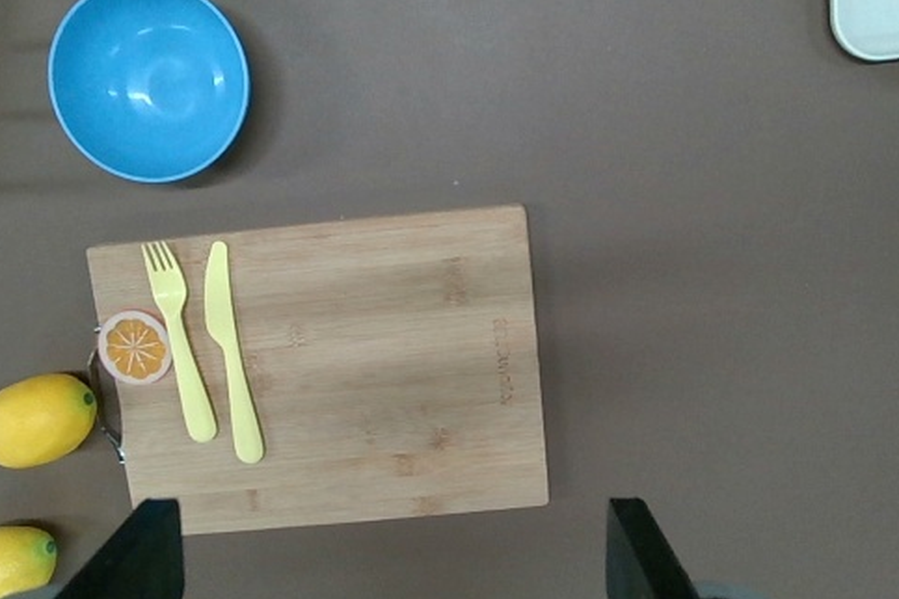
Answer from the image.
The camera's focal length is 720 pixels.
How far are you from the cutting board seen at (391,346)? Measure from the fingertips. approximately 15.1in
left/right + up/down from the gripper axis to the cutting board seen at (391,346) left by 1.1in / down by 2.0in
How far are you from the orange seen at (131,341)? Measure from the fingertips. approximately 17.4in
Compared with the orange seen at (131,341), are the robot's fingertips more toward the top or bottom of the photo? bottom
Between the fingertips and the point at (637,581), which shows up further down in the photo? the point at (637,581)
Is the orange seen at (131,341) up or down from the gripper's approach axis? down
